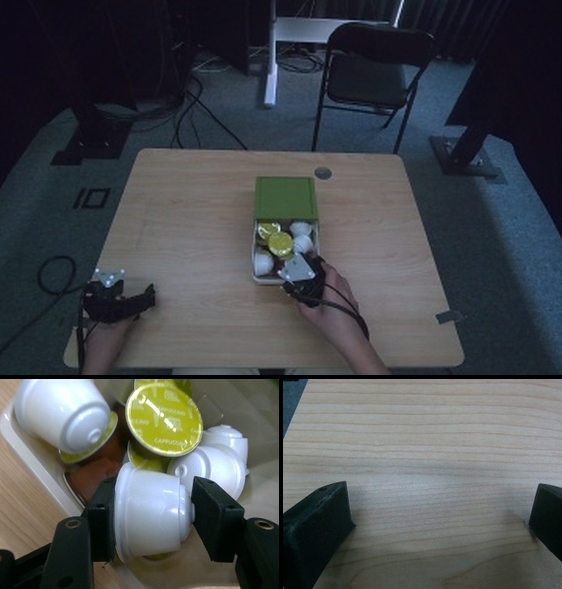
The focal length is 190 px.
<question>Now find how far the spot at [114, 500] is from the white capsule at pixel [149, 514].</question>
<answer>0.016 meters</answer>
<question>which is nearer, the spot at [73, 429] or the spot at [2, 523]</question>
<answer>the spot at [73, 429]</answer>
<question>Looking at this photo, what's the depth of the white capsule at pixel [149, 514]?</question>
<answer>0.079 meters</answer>
